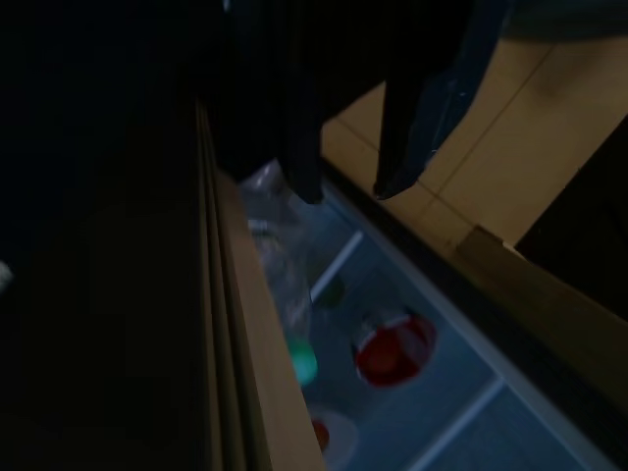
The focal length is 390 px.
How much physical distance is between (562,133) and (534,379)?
889mm

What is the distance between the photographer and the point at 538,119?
0.885m

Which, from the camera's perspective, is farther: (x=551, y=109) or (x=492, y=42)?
(x=551, y=109)

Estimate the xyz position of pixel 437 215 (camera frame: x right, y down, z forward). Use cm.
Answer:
(28.9, -6.3, 91.6)

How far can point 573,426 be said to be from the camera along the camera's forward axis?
0.676ft

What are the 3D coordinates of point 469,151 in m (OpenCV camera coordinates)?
(0.350, -0.205, 0.875)

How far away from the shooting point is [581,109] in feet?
2.955

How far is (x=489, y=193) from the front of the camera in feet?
3.053

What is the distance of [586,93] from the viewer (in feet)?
2.915

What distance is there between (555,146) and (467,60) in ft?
3.395

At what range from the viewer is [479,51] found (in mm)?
69

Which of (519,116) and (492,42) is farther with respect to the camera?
(519,116)

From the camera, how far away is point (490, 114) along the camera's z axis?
855 millimetres

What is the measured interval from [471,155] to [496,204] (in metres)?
0.151

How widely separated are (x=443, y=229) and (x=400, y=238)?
597 millimetres

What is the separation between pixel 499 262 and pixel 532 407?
68.4 cm

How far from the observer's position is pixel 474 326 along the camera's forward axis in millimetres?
275

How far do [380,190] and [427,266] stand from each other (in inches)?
9.38

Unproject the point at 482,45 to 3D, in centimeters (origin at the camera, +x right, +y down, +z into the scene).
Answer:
(3.0, -3.5, 6.8)

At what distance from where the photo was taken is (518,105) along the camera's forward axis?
862 mm
